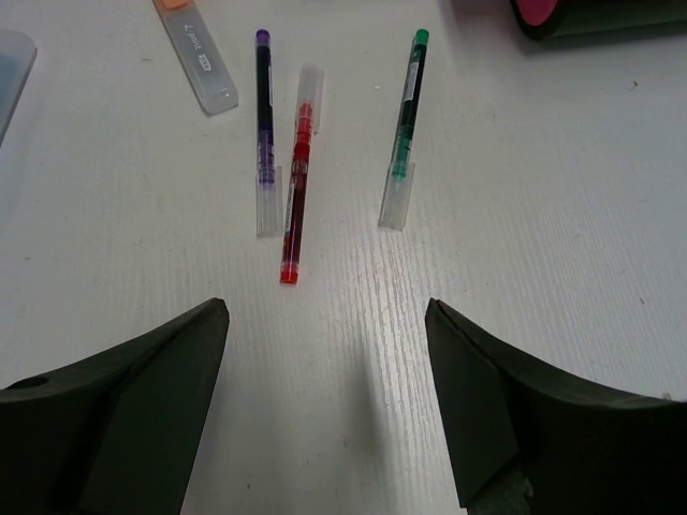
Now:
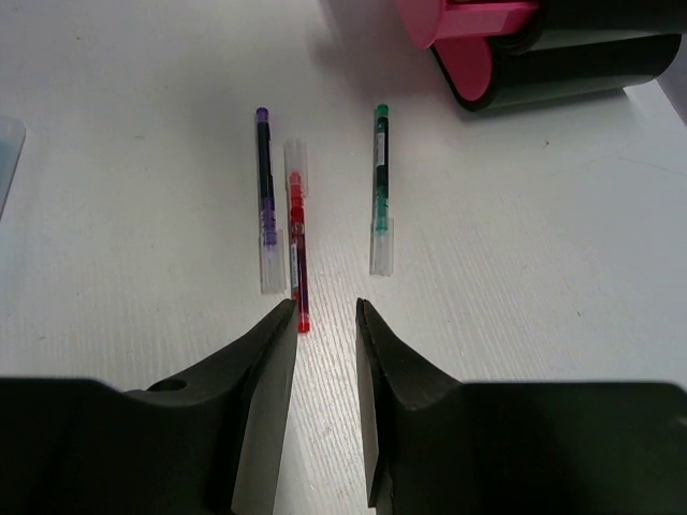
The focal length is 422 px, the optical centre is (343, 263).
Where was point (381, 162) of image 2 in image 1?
[410, 97]
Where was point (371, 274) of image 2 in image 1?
[380, 225]
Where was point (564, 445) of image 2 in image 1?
on the gripper
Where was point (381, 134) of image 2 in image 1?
[415, 64]
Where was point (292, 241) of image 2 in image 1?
[292, 181]
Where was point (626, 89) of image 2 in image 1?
out of view
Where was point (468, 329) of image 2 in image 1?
[489, 302]
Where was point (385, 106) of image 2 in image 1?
[426, 32]
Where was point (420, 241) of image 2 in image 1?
[445, 193]
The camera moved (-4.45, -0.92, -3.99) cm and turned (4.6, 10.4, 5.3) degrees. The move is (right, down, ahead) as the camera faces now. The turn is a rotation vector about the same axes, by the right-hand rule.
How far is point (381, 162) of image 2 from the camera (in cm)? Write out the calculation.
Match in image 1: (410, 97)
Lens distortion: small
Without the rotation = (410, 97) rotated by (-4.6, -10.4, -5.3) degrees = (319, 135)
Parallax in x = 319 - 381 = -62 px
Pixels from centre = 319 - 343 = -24 px
Depth = (focal length · move right - pixels from centre · move ahead) / parallax = (422 · (-4.45) - (-24) · (-3.99)) / (-62) = (-1877.9 - 95.76) / (-62) = -1973.66 / (-62) = 31.8 cm
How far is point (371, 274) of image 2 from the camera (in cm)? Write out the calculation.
Match in image 1: (380, 225)
Lens distortion: small
Without the rotation = (380, 225) rotated by (-4.6, -10.4, -5.3) degrees = (301, 259)
Parallax in x = 301 - 371 = -70 px
Pixels from centre = 301 - 343 = -42 px
Depth = (focal length · move right - pixels from centre · move ahead) / parallax = (422 · (-4.45) - (-42) · (-3.99)) / (-70) = (-1877.9 - 167.58) / (-70) = -2045.48 / (-70) = 29.2 cm
